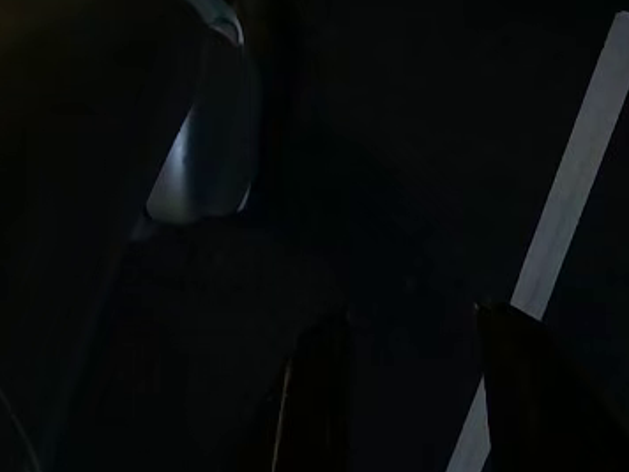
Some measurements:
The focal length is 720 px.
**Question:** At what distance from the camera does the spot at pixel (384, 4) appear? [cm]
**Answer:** ~58.7 cm.

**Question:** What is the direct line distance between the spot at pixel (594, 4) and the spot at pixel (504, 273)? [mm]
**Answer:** ~247 mm.

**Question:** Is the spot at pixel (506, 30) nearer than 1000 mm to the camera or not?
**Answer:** Yep.

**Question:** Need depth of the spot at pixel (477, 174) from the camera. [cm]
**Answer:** ~62.1 cm.

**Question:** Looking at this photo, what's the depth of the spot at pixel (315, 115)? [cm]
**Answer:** ~61.6 cm.

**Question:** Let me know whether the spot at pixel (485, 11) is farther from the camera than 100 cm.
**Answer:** Nope.

